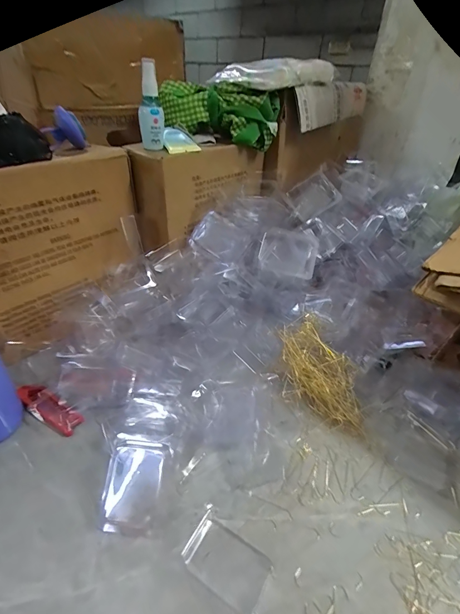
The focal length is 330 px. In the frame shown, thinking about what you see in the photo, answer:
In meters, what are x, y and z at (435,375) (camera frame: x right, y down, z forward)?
(0.315, 0.105, 0.514)

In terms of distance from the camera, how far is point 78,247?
1.752 ft

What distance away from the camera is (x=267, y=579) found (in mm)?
306

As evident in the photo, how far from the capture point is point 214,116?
636mm

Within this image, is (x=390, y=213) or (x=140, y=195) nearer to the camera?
(x=140, y=195)

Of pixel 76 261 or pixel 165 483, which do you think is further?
pixel 76 261

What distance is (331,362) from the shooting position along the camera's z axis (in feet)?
1.492

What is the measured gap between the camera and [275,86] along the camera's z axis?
0.584 metres

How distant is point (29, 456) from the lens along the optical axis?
40.1 cm

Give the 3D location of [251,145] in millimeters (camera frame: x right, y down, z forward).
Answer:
(42, -306, 635)

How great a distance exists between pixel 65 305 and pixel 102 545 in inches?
13.96

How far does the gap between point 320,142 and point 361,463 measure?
2.138 ft

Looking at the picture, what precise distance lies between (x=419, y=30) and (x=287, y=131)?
394mm

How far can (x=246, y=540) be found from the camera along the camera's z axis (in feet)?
1.091

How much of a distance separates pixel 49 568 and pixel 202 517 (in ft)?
0.476

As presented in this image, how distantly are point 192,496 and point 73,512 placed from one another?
0.123m

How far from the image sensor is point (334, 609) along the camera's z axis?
0.290 m

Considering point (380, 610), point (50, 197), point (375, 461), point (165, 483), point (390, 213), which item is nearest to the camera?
point (380, 610)

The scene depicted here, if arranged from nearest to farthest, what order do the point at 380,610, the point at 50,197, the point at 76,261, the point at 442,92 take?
the point at 380,610, the point at 50,197, the point at 76,261, the point at 442,92

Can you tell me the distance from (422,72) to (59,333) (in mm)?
952

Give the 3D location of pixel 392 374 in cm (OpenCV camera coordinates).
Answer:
(24.9, 10.3, 51.4)

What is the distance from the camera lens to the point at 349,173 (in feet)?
2.147

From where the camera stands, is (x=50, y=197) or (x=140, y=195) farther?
(x=140, y=195)
